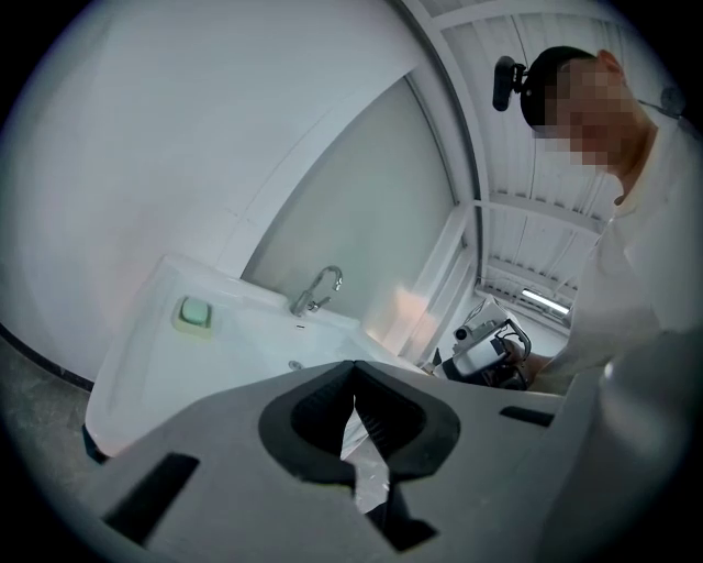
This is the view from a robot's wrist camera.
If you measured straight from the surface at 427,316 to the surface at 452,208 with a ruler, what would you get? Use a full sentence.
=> The segment joining the surface at 427,316 and the surface at 452,208 has a length of 1629 mm.
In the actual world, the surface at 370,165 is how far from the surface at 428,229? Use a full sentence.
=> From the surface at 370,165 to the surface at 428,229 it is 961 mm.
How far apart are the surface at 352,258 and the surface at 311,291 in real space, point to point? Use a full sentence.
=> The surface at 311,291 lies at a distance from the surface at 352,258 of about 428 mm.
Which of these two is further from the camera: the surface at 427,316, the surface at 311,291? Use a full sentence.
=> Of the two, the surface at 427,316 and the surface at 311,291, the farther is the surface at 427,316.
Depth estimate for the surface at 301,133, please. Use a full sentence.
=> The surface at 301,133 lies at roughly 465 mm from the camera.
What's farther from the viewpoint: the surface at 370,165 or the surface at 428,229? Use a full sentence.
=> Between the surface at 370,165 and the surface at 428,229, the more distant from the lens is the surface at 428,229.
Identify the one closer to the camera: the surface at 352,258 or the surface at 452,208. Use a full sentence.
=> Depth-wise, of the surface at 352,258 and the surface at 452,208, the nearer is the surface at 352,258.
